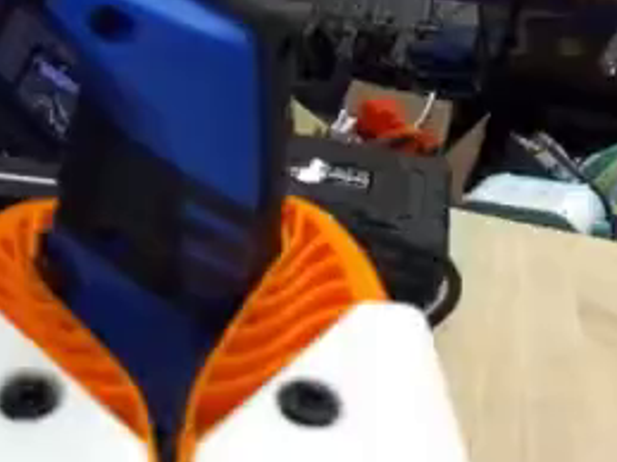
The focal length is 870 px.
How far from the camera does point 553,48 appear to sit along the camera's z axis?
2.519m

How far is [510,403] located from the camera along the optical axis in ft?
2.218

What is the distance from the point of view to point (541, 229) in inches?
34.80

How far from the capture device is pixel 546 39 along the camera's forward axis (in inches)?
100.65

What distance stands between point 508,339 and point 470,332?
29mm

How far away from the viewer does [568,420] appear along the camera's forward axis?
0.672 meters

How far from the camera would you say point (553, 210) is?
945 mm

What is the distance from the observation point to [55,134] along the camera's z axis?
848mm

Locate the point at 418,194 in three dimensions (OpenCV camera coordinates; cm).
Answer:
(9.4, -3.4, 80.9)

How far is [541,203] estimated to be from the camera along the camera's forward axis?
95.9 cm

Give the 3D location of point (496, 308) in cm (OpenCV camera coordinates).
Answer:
(15.0, 6.2, 76.8)
